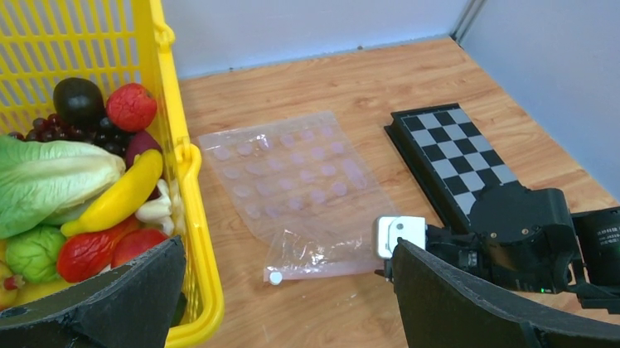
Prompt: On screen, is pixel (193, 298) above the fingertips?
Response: No.

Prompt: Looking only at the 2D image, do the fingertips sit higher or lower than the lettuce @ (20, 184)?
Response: Lower.

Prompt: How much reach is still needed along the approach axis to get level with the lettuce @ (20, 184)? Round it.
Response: 17cm.

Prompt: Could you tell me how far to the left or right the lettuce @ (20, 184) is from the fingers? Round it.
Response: 29cm left.

